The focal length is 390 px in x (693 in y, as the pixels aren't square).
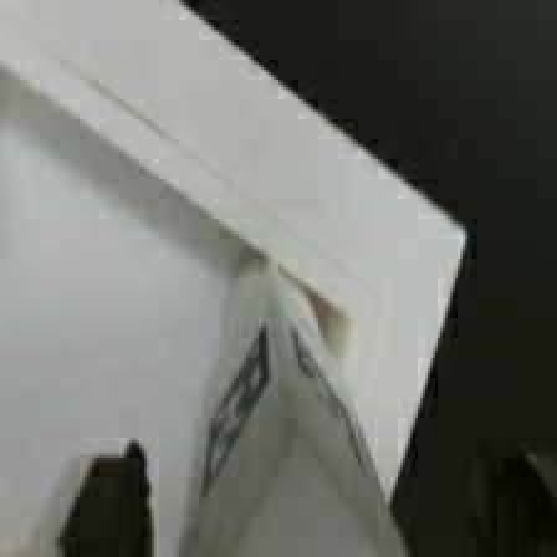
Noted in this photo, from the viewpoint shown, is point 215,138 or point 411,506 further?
point 411,506

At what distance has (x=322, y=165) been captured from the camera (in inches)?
4.49

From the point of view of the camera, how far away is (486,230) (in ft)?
0.493

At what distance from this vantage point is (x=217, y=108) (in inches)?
4.33

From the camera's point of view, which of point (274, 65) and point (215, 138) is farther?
point (274, 65)

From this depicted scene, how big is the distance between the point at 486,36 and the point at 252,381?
115 mm

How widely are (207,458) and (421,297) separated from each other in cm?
7.2

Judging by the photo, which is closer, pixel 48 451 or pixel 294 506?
pixel 294 506

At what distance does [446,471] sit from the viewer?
163 millimetres

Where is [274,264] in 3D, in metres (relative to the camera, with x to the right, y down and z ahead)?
(-0.002, -0.002, 0.120)

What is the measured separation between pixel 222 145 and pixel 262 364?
0.044 metres

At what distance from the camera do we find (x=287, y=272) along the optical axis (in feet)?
0.390

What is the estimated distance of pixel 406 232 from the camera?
4.68 inches

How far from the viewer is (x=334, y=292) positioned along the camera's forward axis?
12.0 cm

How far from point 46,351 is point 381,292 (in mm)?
119

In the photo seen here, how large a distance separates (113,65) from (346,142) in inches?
2.59

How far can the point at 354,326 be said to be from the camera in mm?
121

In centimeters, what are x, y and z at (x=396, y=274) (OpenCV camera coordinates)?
(3.5, 0.0, 12.0)

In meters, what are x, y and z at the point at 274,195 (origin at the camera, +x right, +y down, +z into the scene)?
(-0.002, -0.013, 0.114)

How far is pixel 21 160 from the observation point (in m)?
0.133

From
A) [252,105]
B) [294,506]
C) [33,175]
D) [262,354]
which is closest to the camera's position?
[294,506]

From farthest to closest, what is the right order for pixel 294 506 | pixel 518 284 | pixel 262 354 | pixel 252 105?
pixel 518 284 > pixel 252 105 > pixel 262 354 > pixel 294 506

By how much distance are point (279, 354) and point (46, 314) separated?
0.105 m
